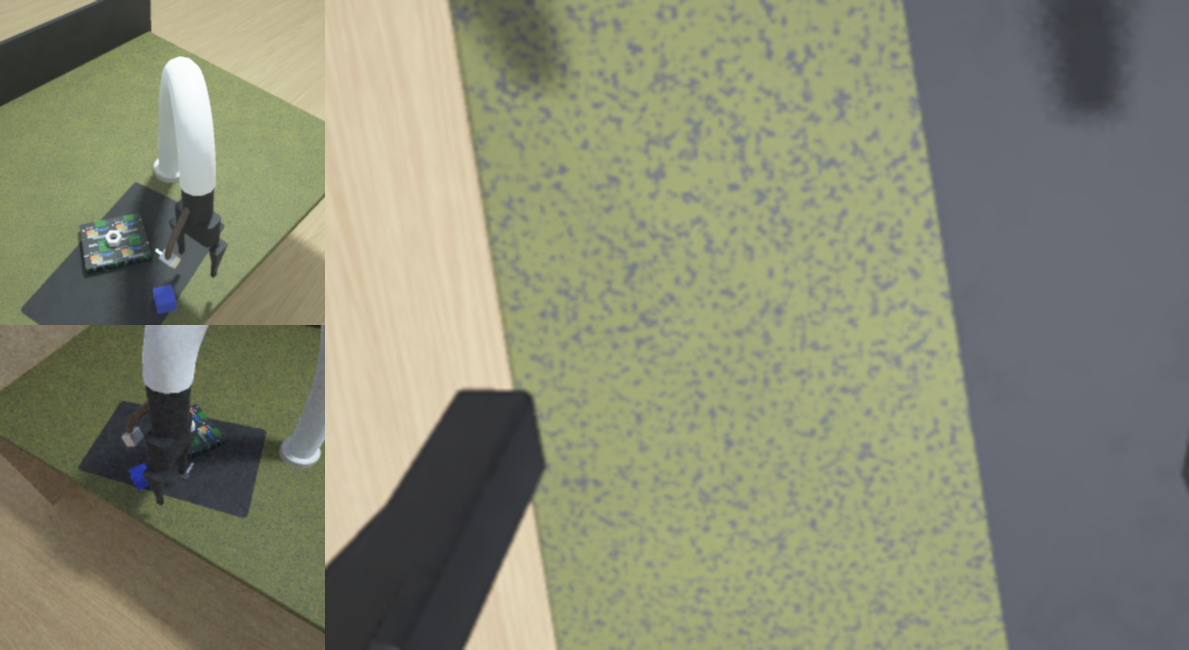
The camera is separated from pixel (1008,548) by 8 in.
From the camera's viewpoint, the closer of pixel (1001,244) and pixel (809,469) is pixel (1001,244).
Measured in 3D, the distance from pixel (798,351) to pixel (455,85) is 30 in.
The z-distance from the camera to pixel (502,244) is 8 in.
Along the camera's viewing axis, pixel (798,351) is 8 in out.
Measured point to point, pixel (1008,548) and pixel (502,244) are 5 in apart.
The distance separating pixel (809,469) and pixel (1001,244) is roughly 3 in.
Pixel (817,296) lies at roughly 7 in from the camera.
